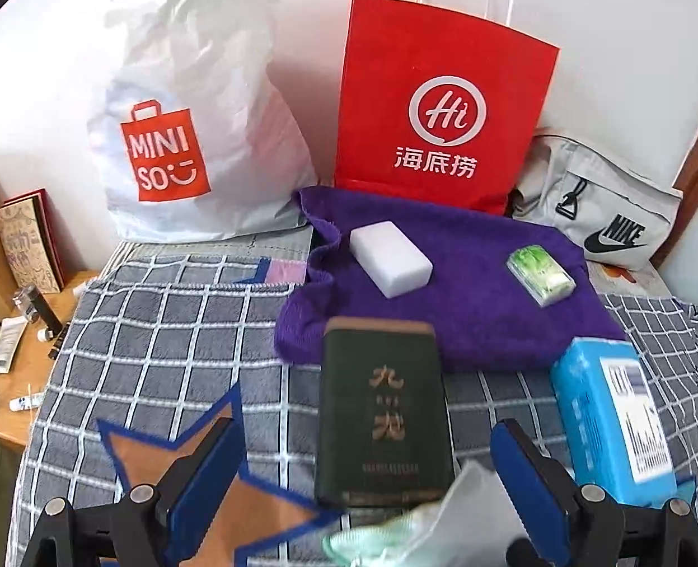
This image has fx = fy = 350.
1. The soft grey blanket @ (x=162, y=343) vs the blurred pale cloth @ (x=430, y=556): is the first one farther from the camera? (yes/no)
yes
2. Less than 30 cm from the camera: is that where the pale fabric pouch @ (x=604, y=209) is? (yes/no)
no
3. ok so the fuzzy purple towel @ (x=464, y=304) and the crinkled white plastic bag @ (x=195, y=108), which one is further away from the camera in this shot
the fuzzy purple towel
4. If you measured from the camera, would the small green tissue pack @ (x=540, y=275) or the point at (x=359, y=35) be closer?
the point at (x=359, y=35)
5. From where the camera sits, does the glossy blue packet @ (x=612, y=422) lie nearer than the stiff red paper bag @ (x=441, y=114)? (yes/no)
yes
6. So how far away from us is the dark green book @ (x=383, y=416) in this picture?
approximately 18.6 cm
